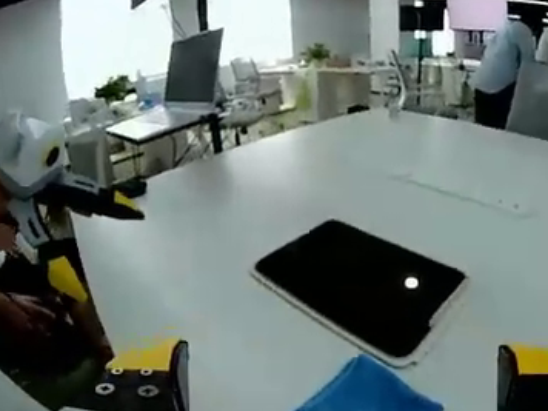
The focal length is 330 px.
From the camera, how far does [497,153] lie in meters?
0.71

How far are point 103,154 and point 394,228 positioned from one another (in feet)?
6.93

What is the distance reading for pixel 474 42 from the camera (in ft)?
8.65

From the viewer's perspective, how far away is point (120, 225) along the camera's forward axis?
1.916 ft

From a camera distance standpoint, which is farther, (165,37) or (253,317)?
(165,37)

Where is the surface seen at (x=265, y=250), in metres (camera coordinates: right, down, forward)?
(-0.013, 0.064, 0.464)

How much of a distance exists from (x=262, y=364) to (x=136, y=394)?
0.24 metres

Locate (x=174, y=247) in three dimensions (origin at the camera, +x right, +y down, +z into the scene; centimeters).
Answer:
(-15.9, 6.5, 49.9)

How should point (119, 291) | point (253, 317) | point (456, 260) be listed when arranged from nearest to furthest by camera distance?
point (253, 317), point (456, 260), point (119, 291)

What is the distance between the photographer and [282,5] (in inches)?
212.62

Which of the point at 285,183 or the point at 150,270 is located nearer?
the point at 150,270

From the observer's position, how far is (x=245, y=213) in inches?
22.51

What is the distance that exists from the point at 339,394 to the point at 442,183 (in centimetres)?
49.6

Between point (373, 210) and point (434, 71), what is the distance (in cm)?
487.6

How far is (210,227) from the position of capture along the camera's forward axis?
0.54 m

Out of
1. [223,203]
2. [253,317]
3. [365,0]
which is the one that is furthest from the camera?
[365,0]

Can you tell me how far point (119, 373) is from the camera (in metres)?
0.09

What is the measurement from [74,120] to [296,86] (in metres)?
3.27

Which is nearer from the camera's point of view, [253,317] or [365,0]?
[253,317]

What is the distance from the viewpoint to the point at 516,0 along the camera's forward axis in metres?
4.39

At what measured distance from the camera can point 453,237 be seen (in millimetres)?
424

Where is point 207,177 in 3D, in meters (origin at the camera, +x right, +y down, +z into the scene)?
(-0.160, -0.065, 0.758)

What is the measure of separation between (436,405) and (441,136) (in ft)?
2.83
